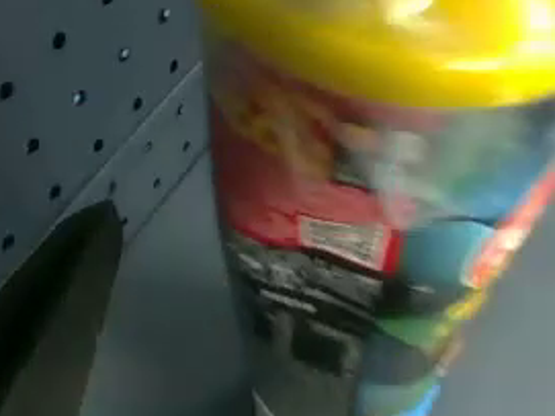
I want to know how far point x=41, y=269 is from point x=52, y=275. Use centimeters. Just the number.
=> 0.2
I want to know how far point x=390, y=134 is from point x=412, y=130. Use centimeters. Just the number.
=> 0.3
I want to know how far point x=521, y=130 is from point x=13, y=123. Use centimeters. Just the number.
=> 17.5
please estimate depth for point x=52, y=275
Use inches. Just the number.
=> 4.2
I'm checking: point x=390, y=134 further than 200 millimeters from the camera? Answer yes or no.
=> No.
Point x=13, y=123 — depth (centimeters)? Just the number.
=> 22.0
